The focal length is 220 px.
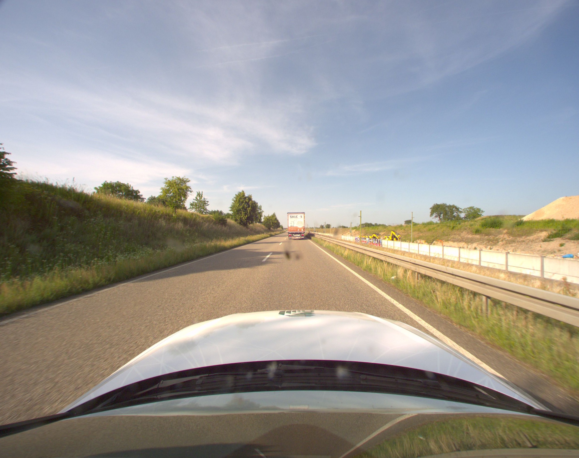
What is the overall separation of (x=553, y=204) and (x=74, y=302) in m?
85.8

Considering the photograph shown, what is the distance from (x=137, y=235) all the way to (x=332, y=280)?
12.6 metres

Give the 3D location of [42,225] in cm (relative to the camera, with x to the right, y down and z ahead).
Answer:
(-1133, -12, 978)

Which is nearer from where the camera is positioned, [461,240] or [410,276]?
[410,276]

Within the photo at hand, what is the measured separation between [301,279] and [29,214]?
12.5 metres

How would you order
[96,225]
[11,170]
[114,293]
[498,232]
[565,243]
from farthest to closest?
[498,232]
[565,243]
[96,225]
[11,170]
[114,293]

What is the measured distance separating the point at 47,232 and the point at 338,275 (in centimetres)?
1257

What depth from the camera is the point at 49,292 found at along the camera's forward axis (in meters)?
5.05

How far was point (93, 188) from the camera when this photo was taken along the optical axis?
63274mm

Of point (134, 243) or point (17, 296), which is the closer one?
point (17, 296)

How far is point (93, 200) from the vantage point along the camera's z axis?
1401 cm

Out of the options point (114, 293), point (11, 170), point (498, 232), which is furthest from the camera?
point (498, 232)

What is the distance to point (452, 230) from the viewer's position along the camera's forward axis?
59540 millimetres

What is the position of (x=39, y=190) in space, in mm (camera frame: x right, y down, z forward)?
(-12892, -1880, 11006)

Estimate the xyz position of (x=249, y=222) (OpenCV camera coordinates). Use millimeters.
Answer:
(-9862, -1241, 48395)

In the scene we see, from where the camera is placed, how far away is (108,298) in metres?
5.25

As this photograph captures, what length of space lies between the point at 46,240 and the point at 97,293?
6189 mm

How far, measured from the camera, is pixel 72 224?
10.4 m

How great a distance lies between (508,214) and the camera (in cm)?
6936

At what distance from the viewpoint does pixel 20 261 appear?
23.9 ft

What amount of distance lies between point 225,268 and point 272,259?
293cm

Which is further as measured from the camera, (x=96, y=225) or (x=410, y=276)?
(x=96, y=225)

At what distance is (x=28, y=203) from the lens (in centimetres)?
1001
